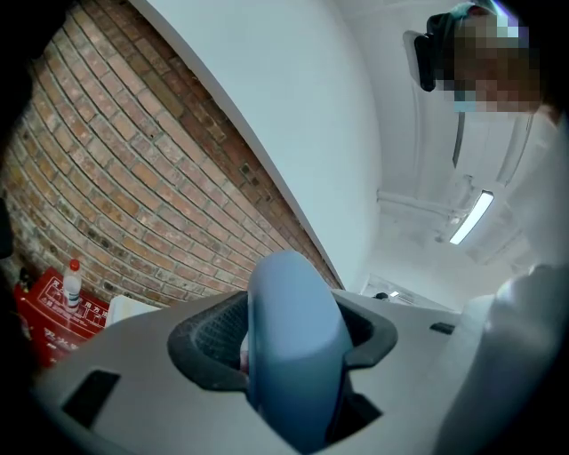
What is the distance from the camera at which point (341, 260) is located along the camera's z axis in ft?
5.02

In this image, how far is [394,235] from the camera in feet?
9.28

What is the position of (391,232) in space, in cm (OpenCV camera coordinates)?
(266.8, 15.9, 282.3)

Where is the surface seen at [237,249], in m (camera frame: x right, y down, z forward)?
(-0.246, 0.124, 0.689)

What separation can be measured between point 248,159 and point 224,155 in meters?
0.12

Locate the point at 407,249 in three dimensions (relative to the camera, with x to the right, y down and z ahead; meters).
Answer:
(3.132, 0.593, 2.684)

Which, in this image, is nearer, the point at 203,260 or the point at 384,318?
the point at 384,318

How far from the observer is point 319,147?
693mm

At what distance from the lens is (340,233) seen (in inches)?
48.71

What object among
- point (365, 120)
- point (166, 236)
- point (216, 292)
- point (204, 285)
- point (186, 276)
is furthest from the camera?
point (365, 120)

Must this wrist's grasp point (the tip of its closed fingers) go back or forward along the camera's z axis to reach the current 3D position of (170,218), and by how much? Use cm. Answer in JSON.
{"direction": "forward", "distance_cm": 32.2}

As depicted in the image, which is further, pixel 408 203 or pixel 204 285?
pixel 408 203

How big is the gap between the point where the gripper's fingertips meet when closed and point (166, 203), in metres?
0.56

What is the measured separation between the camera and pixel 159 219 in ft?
1.33

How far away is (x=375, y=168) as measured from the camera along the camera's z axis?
5.421 feet

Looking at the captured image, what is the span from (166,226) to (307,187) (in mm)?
685

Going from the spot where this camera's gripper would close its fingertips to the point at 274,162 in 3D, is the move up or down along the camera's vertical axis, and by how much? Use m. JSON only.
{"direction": "up", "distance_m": 0.319}

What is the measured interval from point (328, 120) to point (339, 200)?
594 mm

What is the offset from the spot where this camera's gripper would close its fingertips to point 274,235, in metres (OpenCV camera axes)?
(-0.070, 0.010, 0.738)

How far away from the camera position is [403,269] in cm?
289.1

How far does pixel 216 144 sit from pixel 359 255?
2.55 meters

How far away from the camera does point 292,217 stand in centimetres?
91.5

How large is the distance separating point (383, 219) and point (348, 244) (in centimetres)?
197.5

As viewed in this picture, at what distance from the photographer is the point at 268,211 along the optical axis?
0.76m

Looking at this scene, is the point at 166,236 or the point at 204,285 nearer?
the point at 166,236

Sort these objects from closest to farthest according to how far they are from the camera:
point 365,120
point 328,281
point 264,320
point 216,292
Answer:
point 264,320
point 216,292
point 365,120
point 328,281

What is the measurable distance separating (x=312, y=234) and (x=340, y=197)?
0.40 metres
